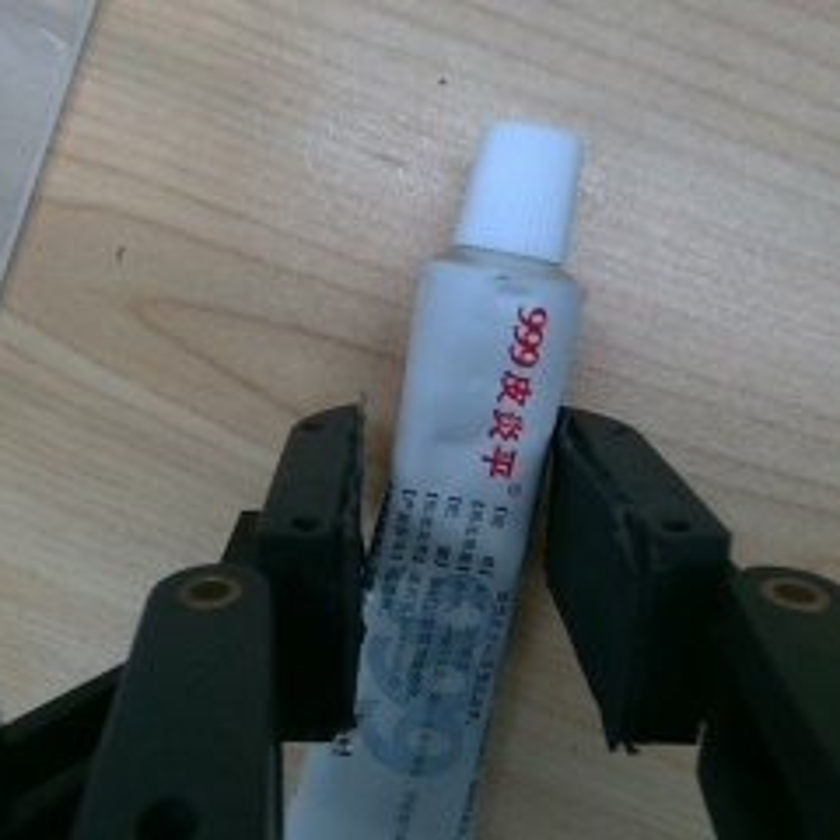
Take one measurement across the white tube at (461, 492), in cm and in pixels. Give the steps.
Physical span: about 1.6 cm
Edges: (392, 476), (531, 510)
Apparent span = sqrt((531 - 392)^2 + (510 - 476)^2) = 143 px
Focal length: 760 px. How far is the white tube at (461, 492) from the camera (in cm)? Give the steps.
Distance = focal length * physical span / apparent span = 760 * 1.6 / 143 = 8.5 cm
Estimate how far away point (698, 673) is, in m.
0.073
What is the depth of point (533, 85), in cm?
11.1
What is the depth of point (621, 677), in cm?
7.5
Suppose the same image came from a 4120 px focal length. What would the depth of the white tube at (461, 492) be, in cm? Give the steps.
Distance = focal length * physical span / apparent span = 4120 * 1.6 / 143 = 46.1 cm
